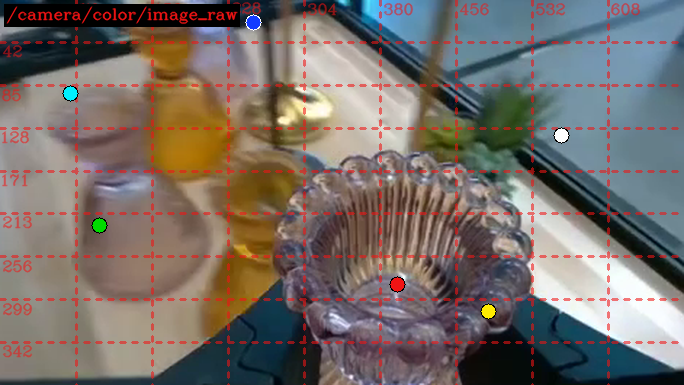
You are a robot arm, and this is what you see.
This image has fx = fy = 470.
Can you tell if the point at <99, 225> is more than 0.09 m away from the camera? yes
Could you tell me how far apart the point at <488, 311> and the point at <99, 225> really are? 0.205 m
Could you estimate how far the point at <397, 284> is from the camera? 0.089 m
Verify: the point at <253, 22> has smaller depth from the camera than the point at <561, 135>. yes
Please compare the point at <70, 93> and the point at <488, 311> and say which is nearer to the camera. the point at <488, 311>
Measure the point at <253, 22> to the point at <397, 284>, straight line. 0.718 m
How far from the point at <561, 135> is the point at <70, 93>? 1.880 m
